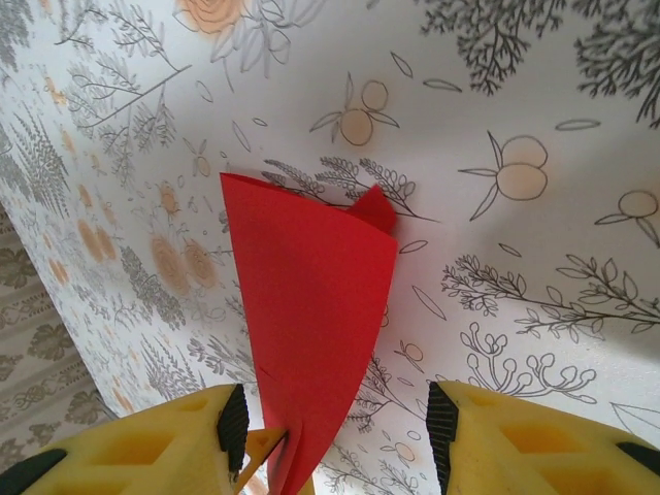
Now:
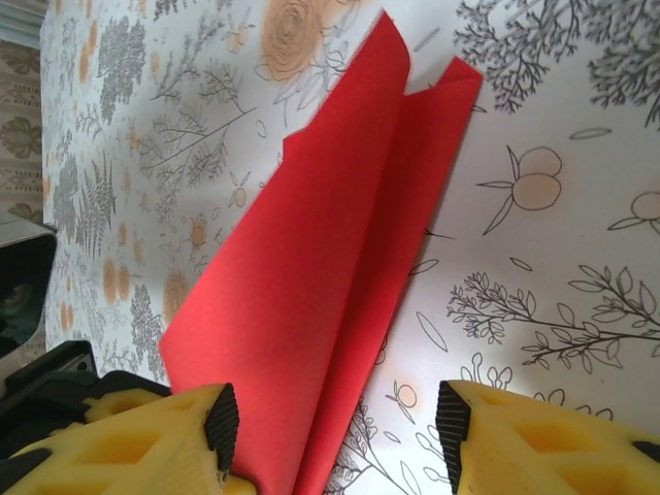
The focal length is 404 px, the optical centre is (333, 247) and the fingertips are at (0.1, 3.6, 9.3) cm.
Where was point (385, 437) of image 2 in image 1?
[399, 382]
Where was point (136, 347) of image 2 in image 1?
[142, 301]
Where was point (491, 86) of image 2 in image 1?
[464, 60]
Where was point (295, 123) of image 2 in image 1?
[242, 87]
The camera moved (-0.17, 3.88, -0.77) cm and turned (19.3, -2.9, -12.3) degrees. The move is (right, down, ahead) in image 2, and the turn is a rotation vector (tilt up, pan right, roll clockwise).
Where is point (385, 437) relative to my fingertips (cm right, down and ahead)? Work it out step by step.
Match in image 1: (399, 382)
Lens distortion: small
Without the rotation = (399, 382) rotated by (-19.3, 2.9, 12.3) degrees = (382, 579)
Parallax in y = 579 - 437 = 142 px
Pixels from centre = 579 - 247 = 332 px
Depth = (focal length × move down - pixels from centre × move ahead) / parallax = (404 × 3.88 - 332 × (-0.77)) / 142 = (1567.52 - (-255.64)) / 142 = 1823.16 / 142 = 12.8 cm
Right of the camera = (x - centre x) × depth / focal length = (385 - 333) × 12.8 / 404 = 1.6 cm
Down from the camera = (y - centre y) × depth / focal length = (437 - 247) × 12.8 / 404 = 6.0 cm
From the fingertips = (right, down, depth) - fingertips = (1.6, 6.0, 12.8) - (0.1, 3.6, 9.3) = (1.5, 2.4, 3.5) cm
If I closed now, would that point be between the fingertips? no
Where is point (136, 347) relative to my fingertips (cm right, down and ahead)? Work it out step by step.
Match in image 1: (142, 301)
Lens distortion: small
Without the rotation = (142, 301) rotated by (-19.3, 2.9, 12.3) degrees = (128, 402)
Parallax in y = 402 - 347 = 55 px
Pixels from centre = 402 - 247 = 155 px
Depth = (focal length × move down - pixels from centre × move ahead) / parallax = (404 × 3.88 - 155 × (-0.77)) / 55 = (1567.52 - (-119.35)) / 55 = 1686.87 / 55 = 30.7 cm
Right of the camera ≈ -15.1 cm
Down from the camera ≈ 7.7 cm
From the fingertips = (right, down, depth) - fingertips = (-15.1, 7.7, 30.7) - (0.1, 3.6, 9.3) = (-15.2, 4.1, 21.4) cm
If I closed now, would that point be between the fingertips? no
